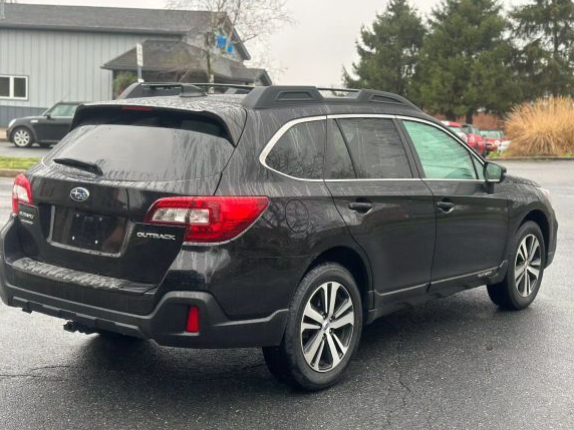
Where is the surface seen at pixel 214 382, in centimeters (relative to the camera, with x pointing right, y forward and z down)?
(-42, 482, 97)

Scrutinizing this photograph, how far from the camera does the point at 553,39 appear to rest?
61727 millimetres

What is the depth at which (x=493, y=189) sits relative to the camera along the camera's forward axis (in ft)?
20.5

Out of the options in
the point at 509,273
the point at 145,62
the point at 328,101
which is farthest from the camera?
the point at 145,62

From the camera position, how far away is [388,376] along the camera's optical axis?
5020 millimetres

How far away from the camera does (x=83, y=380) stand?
189 inches

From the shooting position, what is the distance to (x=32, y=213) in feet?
15.5

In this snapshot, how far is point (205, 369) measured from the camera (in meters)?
5.06

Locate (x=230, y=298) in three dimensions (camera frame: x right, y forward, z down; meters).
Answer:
(-0.28, 4.19, 0.42)

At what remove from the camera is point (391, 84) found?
6658 cm

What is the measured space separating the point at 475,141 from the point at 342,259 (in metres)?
27.2

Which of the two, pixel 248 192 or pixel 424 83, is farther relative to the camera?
pixel 424 83

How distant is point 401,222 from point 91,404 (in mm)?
2141

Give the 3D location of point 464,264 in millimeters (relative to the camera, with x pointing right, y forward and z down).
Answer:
(1255, 5919, 348)

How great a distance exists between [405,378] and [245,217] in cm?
154

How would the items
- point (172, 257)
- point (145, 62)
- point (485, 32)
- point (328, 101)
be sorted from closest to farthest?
point (172, 257) → point (328, 101) → point (145, 62) → point (485, 32)

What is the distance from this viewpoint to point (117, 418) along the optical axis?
13.9ft

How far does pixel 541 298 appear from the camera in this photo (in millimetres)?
7292

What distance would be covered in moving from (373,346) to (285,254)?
1591mm

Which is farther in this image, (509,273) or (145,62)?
(145,62)

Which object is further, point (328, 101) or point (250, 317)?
point (328, 101)

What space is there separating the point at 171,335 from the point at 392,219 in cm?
166

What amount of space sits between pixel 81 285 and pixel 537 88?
2386 inches
